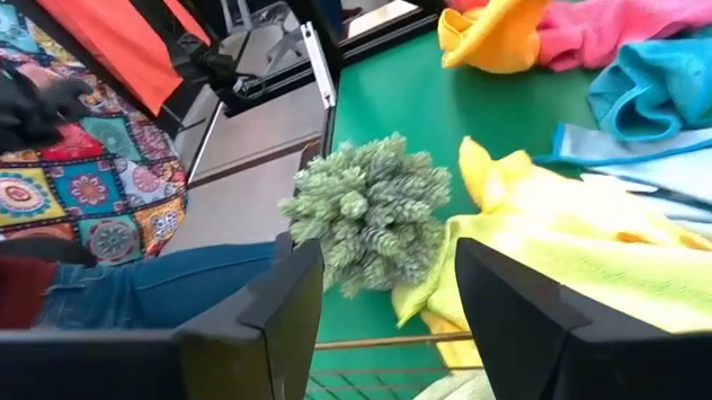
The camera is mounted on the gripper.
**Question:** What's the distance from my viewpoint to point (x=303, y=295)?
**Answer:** ~0.08 meters

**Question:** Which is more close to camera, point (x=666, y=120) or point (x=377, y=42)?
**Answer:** point (x=666, y=120)

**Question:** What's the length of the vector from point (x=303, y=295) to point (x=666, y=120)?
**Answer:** ~0.38 meters

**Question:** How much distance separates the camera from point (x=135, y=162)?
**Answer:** ~2.22 meters

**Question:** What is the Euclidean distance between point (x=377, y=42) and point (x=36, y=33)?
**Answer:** ~2.36 meters

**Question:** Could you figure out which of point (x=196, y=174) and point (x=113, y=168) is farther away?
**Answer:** point (x=196, y=174)

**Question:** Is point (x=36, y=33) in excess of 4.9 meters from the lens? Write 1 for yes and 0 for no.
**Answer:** 0

